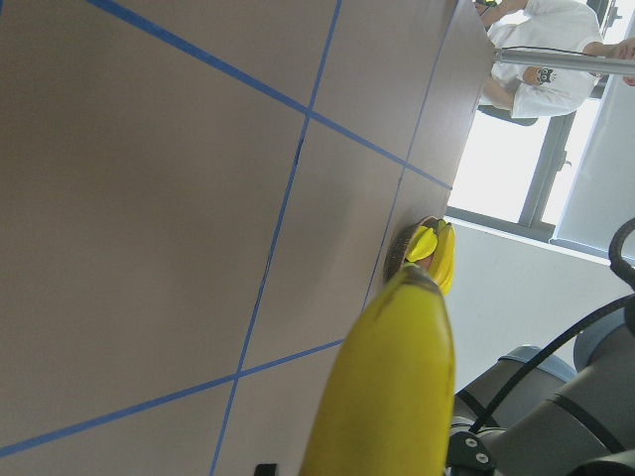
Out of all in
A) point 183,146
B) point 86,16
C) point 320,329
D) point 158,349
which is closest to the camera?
point 86,16

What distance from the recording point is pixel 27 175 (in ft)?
1.181

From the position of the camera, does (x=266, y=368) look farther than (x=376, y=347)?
Yes

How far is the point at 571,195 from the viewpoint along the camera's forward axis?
238.4 cm

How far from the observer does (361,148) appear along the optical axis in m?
0.804

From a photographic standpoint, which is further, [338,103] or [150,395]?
[338,103]

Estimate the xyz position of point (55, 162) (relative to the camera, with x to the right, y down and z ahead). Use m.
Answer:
(-0.214, -0.064, 0.375)

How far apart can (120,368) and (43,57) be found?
12.39 inches

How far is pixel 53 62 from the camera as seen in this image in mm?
352

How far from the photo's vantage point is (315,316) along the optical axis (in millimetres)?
842

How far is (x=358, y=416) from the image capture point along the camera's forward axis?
0.415 feet

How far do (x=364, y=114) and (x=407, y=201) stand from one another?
1.081 ft

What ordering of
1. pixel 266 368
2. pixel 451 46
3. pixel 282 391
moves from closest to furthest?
pixel 266 368 < pixel 282 391 < pixel 451 46

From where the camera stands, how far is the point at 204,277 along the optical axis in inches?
22.23

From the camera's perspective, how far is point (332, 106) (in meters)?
0.691

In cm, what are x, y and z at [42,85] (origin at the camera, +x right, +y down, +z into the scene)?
(-21.0, -11.8, 35.0)

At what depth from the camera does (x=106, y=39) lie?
38.0 centimetres

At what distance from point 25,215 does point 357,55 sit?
0.522 m

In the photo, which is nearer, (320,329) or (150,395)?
(150,395)

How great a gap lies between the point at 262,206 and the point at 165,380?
24.9cm

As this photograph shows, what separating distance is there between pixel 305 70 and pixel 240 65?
0.124 metres

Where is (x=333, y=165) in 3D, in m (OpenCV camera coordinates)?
(0.026, -0.121, 0.744)

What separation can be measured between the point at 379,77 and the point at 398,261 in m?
0.440
